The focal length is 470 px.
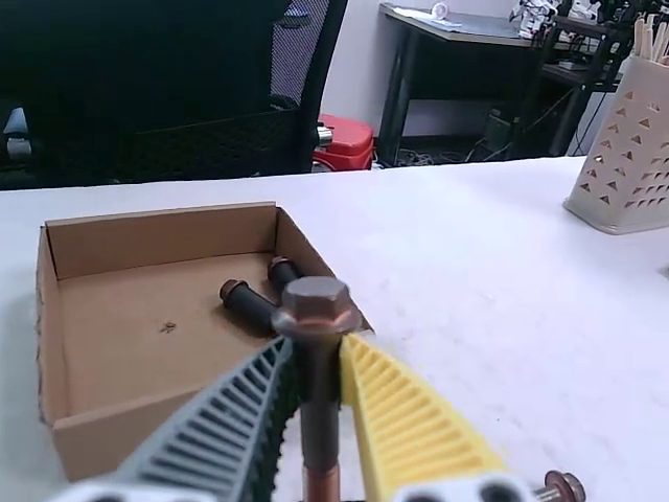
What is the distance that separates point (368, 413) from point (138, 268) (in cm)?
27.5

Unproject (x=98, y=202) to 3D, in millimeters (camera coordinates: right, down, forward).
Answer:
(-198, -42, 396)

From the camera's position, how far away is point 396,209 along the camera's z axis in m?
0.448

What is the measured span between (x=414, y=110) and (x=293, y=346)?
205.9cm

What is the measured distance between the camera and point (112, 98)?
2.090 feet

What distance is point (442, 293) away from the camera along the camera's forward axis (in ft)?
1.140

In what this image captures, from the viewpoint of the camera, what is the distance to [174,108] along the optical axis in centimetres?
68.1

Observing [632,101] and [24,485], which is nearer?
[24,485]

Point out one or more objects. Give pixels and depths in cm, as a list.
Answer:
- copper bolt (314, 315): 10.9 cm

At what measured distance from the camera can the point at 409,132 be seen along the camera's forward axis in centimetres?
209.0

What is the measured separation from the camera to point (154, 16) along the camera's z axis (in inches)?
23.50

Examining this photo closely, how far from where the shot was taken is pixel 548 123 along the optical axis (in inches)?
71.97

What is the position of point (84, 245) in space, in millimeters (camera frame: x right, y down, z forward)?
(-159, -5, 299)

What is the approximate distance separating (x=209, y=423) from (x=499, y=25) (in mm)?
2037

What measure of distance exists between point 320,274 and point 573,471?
17.5cm

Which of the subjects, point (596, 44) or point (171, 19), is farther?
point (596, 44)

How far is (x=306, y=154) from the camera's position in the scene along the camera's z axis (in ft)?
2.740

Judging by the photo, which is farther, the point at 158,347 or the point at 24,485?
the point at 158,347
